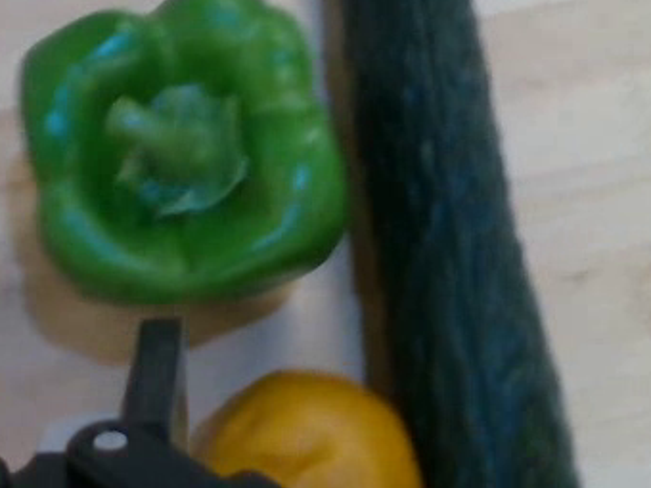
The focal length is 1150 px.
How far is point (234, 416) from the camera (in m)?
0.270
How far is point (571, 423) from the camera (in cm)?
30.3
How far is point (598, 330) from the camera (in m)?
0.310
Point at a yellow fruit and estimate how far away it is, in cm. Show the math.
Position in the image: (314, 452)
Opposite edges: (229, 402), (421, 487)
Apparent size = √((421 − 229)² + (487 − 402)²) = 210 px
True size ≈ 4.8 cm
Distance from the camera = focal length × true size / apparent size = 1150 × 4.8 / 210 = 26.3 cm
